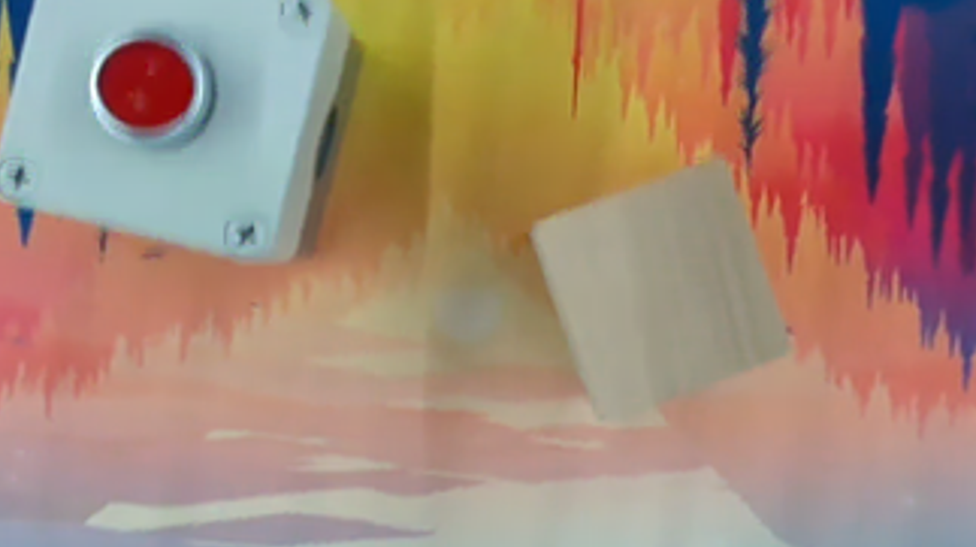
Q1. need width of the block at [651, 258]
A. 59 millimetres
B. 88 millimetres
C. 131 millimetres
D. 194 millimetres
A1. A

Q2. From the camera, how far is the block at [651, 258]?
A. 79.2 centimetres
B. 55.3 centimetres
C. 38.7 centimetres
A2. C

